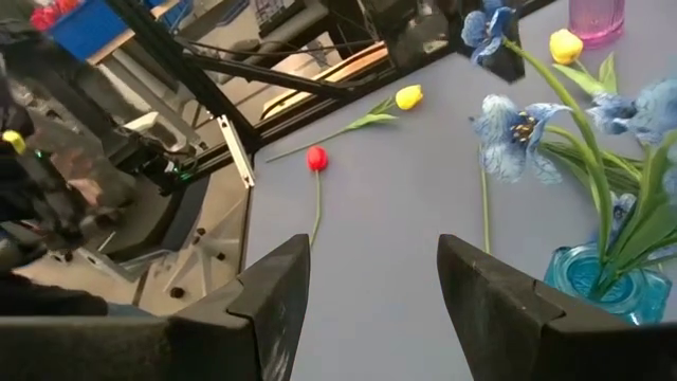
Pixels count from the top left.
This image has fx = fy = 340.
To approach the broad green leaf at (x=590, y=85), should a gripper at the image's centre head left or right in the picture?
Right.
If the robot kept only the left half of the image, would the broad green leaf still be visible?
No.
